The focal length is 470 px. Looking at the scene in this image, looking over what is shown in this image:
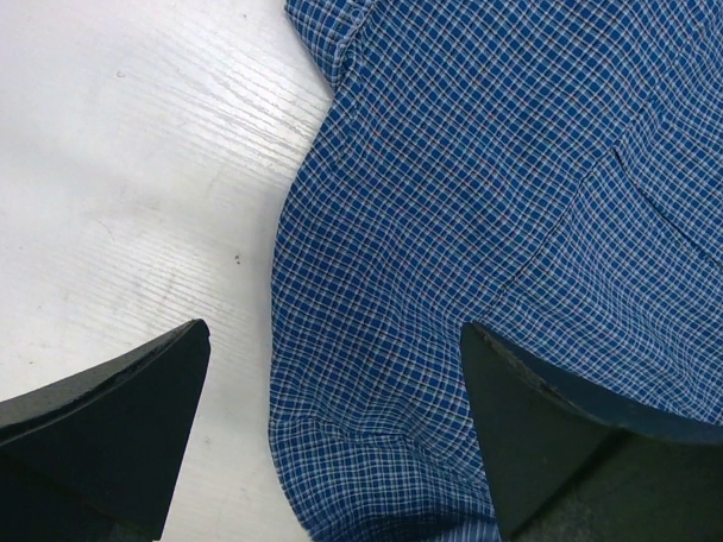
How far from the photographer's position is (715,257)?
0.279m

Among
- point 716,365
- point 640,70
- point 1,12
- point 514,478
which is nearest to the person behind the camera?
point 514,478

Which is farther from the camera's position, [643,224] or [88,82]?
[643,224]

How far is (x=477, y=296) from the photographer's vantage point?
258mm

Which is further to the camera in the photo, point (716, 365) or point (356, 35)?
point (716, 365)

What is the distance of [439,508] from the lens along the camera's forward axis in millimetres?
270

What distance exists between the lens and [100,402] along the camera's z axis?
85 millimetres

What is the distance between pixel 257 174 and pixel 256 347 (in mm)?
92

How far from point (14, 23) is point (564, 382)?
26.2 centimetres

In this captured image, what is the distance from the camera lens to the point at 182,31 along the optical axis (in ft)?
0.713

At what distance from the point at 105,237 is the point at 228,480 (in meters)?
0.150

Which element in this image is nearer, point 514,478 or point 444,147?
point 514,478

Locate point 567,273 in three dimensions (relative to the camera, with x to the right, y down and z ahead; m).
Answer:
(0.114, 0.002, 0.260)

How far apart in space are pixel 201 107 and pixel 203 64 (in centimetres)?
2.0

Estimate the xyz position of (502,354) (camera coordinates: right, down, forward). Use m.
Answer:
(0.034, 0.020, 0.113)

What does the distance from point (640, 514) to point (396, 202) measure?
0.196m

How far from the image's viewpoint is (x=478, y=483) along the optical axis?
26.6 cm

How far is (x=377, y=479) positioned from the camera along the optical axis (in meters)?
0.264

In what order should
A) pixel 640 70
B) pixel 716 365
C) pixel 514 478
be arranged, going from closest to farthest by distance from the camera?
pixel 514 478 < pixel 640 70 < pixel 716 365

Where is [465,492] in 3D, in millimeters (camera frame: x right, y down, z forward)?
(60, 129, 270)

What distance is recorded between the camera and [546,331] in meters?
0.266

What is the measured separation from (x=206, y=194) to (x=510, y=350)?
0.569 ft

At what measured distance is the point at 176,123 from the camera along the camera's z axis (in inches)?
8.82
